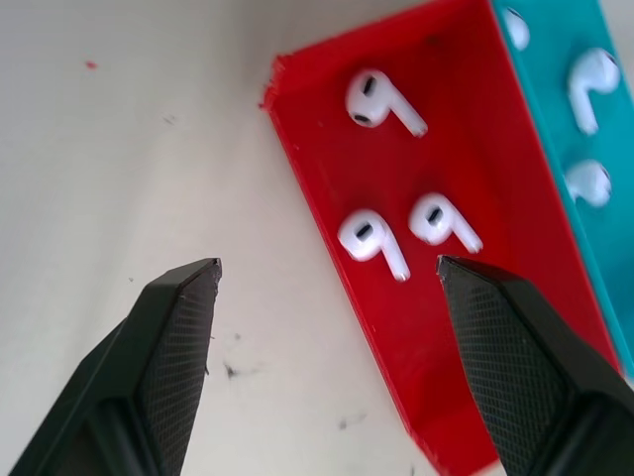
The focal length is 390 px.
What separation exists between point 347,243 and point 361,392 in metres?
0.08

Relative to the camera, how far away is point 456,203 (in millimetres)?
197

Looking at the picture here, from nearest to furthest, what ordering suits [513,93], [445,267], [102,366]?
1. [102,366]
2. [445,267]
3. [513,93]

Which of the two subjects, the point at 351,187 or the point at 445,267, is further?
the point at 351,187

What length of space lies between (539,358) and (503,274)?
0.071ft

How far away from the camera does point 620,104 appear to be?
0.20 metres

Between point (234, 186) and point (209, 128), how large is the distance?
2.9cm

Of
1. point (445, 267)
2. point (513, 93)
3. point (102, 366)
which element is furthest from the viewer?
point (513, 93)

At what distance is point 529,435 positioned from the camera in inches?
2.59

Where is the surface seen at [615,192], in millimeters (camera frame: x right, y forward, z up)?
(158, 201, 24)

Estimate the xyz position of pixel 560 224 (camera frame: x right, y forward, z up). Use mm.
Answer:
(107, 167, 6)

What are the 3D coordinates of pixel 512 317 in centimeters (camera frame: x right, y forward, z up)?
(3.6, 7.0, -1.4)

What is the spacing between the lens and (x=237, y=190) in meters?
0.18

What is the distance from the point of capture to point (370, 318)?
191mm

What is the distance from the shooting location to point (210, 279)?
9.6 centimetres

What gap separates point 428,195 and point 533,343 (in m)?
0.13

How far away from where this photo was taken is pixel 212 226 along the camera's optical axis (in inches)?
7.16

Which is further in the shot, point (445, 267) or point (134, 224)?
point (134, 224)

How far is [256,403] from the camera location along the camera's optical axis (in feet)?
0.61

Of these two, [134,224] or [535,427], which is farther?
[134,224]

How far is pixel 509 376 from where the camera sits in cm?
7.2

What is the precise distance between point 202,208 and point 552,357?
0.15 m

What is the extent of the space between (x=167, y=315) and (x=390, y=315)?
142 millimetres
